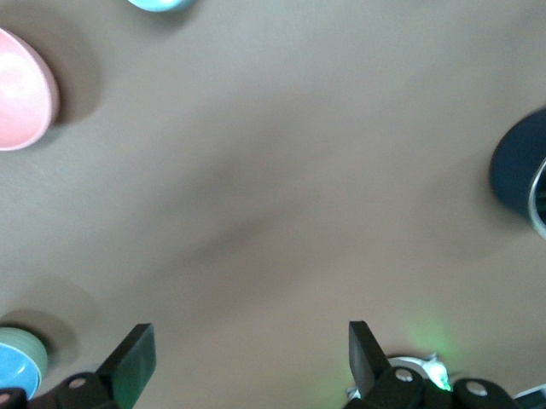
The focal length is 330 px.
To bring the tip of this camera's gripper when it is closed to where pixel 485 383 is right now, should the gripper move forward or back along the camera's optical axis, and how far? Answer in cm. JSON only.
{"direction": "back", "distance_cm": 6.8}

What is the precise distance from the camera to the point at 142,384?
0.444ft

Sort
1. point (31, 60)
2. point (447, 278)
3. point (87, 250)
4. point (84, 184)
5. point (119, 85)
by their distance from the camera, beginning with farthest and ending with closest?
point (447, 278) → point (87, 250) → point (84, 184) → point (119, 85) → point (31, 60)

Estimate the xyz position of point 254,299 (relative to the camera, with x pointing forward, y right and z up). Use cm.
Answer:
(53.6, -3.3, -15.2)

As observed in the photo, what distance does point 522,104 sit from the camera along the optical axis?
1.367 ft

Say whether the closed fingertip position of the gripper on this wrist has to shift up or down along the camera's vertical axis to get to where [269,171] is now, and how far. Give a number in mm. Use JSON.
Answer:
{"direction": "up", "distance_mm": 106}

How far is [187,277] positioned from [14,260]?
0.259m

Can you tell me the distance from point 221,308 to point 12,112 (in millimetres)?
392

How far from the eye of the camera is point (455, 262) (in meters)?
0.519

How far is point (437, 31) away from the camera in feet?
1.240

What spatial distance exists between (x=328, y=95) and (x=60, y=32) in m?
0.315

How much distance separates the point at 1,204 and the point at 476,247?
699 mm

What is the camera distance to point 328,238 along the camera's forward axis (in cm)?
49.0

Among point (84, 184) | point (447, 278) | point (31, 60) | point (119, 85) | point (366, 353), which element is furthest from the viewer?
point (447, 278)

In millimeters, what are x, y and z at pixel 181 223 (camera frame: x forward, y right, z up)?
(475, -135, -26)

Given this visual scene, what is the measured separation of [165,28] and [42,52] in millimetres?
147

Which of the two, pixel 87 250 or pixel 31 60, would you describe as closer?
pixel 31 60

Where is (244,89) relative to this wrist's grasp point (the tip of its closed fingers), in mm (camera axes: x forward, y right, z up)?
(236, -26, 202)

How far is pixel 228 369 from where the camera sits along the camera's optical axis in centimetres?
60.5

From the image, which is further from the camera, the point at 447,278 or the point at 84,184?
the point at 447,278

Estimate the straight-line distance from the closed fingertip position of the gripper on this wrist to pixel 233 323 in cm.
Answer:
42.2

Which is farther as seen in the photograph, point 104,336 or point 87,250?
point 104,336

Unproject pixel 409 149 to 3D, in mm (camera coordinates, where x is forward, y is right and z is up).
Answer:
(437, 179, 75)

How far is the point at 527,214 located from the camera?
0.410m

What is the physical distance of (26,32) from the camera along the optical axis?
36.8 centimetres

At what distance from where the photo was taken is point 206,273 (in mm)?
512

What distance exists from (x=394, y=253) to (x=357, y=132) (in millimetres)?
202
